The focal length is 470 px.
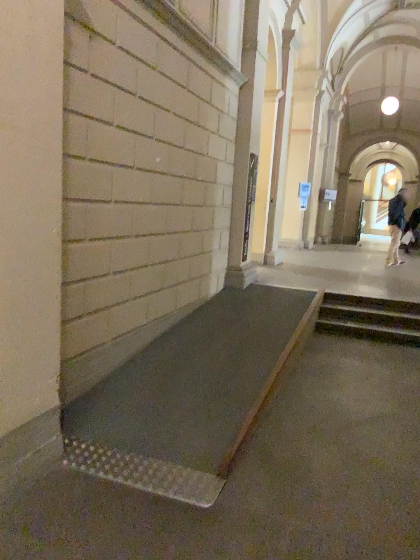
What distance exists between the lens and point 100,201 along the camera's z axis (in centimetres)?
342

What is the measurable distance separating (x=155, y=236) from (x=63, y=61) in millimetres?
1834

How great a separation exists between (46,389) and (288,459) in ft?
4.92

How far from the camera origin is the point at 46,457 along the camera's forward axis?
257 cm

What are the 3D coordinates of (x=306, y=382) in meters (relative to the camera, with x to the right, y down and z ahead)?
(0.84, 0.92, 4.09)

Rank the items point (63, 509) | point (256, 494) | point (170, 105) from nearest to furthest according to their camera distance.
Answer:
point (63, 509)
point (256, 494)
point (170, 105)

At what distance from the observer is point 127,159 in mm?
3688

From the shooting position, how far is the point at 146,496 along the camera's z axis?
94.7 inches

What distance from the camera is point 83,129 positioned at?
315cm

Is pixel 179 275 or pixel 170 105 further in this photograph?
pixel 179 275

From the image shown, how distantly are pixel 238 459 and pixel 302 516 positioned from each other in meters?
0.56

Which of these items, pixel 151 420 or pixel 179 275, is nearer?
pixel 151 420

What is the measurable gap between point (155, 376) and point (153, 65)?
261 cm

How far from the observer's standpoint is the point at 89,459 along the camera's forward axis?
106 inches

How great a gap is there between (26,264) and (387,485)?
231 cm

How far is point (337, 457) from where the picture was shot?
9.57 feet

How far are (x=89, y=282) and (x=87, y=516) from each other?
164 cm

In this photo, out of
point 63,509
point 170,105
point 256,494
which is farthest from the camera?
point 170,105

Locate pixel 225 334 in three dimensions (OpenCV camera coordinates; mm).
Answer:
(145, 567, 4688)

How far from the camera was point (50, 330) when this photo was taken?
2.55 meters

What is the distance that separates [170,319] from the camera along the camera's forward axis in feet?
16.1

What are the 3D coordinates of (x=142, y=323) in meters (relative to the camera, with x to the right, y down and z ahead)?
(-0.63, 0.42, 4.28)

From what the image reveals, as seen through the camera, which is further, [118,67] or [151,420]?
[118,67]
